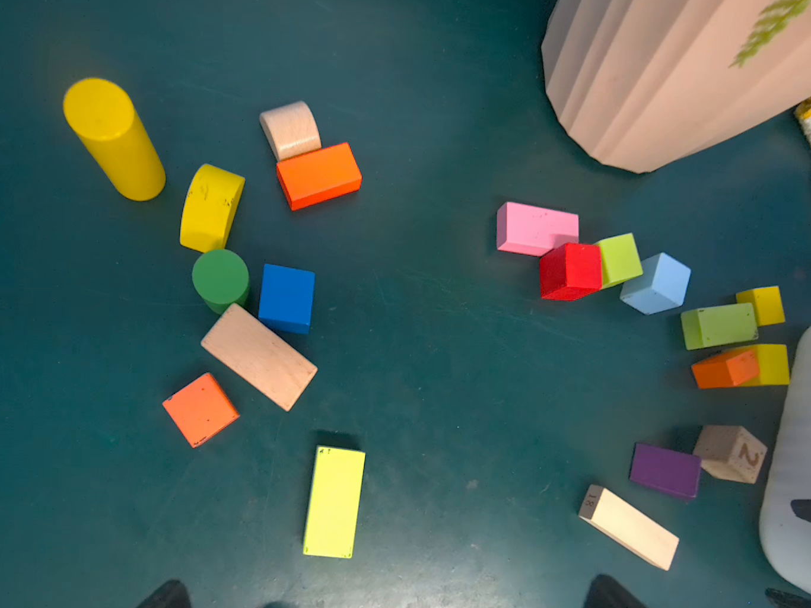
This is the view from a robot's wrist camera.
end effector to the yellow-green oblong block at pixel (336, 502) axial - 0.12 meters
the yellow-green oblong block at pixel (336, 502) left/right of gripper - Left
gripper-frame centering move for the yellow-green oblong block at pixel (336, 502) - 0.03 meters left, 0.09 meters down
